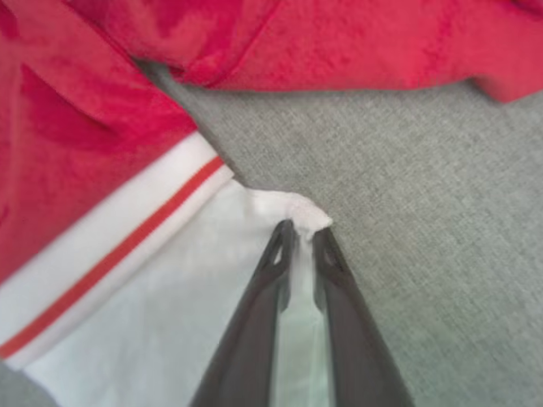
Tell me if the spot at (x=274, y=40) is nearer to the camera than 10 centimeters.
Yes
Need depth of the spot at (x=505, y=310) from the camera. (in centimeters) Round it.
Looks like 9 centimeters.
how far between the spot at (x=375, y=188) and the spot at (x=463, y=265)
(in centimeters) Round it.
~4 centimeters
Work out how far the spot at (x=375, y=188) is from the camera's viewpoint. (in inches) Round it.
4 inches or so.
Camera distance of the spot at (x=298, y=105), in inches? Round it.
The depth is 4 inches.
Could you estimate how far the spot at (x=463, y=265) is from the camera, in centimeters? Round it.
9 centimeters.
